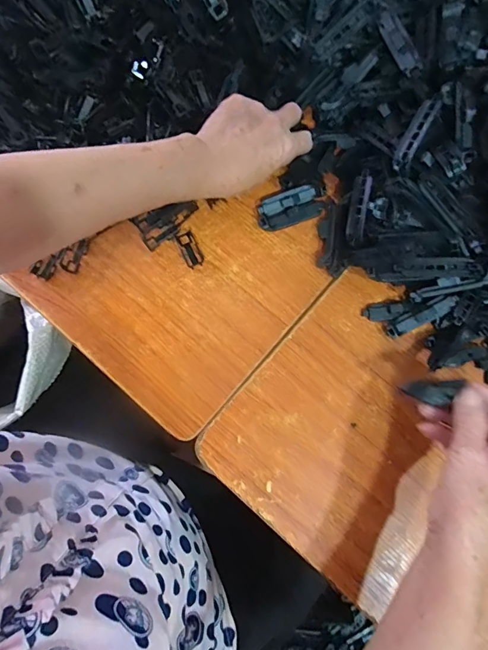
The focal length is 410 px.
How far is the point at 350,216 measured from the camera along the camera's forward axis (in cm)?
41.4

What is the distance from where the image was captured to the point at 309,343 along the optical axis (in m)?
0.42

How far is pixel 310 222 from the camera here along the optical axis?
1.485ft

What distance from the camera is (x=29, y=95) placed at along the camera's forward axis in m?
0.40

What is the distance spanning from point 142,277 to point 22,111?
0.19m

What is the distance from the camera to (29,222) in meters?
0.27

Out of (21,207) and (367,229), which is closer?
(21,207)

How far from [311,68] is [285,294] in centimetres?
23.5

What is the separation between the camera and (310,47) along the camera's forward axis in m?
0.41

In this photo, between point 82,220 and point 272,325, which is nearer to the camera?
point 82,220

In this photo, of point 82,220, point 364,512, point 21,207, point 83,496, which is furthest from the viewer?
point 364,512

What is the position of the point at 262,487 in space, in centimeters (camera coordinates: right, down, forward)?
(1.8, 15.6, 39.6)

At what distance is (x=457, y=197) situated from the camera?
377 mm

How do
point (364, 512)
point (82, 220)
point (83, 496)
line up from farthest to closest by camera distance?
1. point (364, 512)
2. point (83, 496)
3. point (82, 220)

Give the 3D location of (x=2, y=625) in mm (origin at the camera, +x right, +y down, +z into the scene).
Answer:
(-126, 157, 215)

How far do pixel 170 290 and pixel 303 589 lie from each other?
15.24 inches

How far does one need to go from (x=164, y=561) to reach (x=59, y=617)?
0.459 feet

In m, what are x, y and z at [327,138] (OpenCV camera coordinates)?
(0.089, -0.198, 0.439)

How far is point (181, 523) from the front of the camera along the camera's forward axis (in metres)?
0.43

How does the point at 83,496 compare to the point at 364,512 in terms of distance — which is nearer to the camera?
the point at 83,496

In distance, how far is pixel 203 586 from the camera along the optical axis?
42.5 cm

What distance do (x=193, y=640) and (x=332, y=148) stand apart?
1.707 feet
